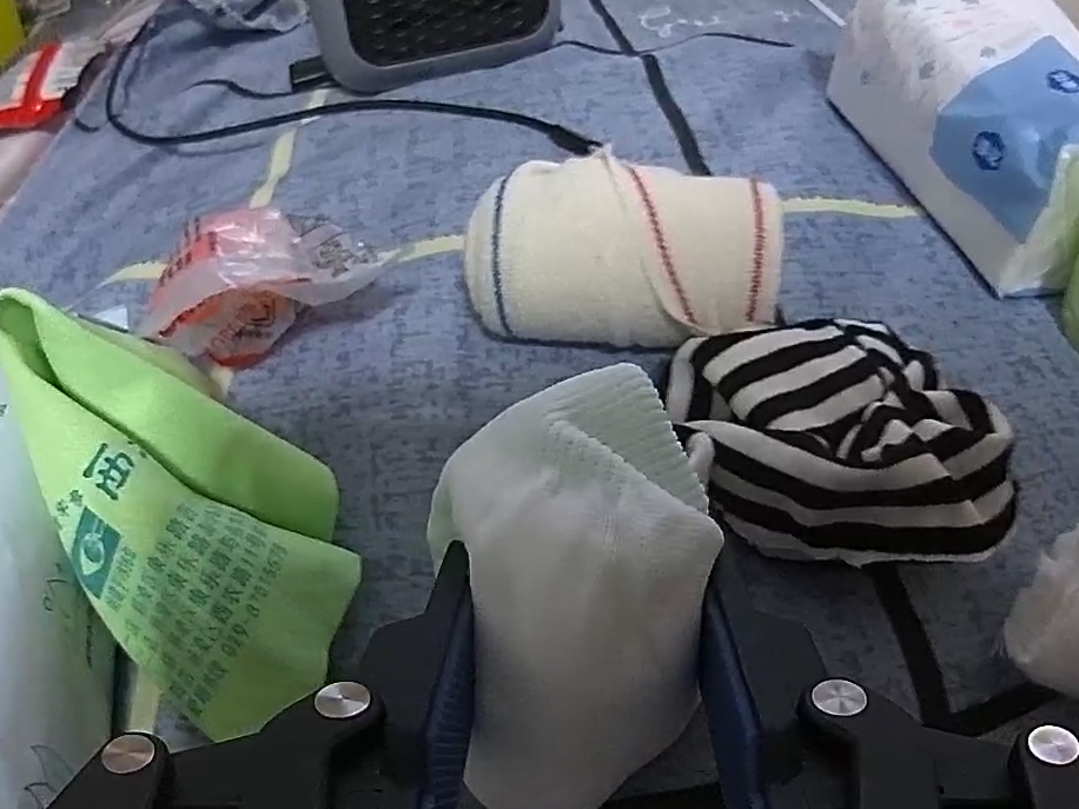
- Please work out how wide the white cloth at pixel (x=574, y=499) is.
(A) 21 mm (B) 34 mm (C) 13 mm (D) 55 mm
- B
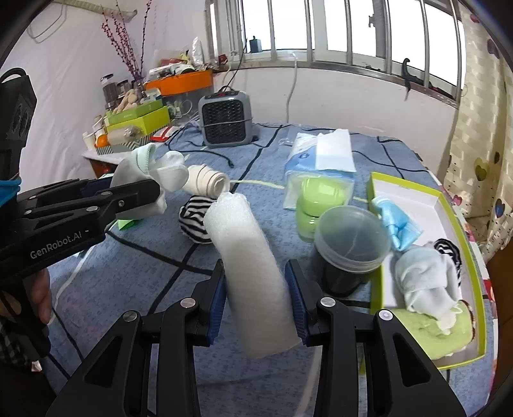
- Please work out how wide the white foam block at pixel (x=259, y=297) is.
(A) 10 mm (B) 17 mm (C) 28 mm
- C
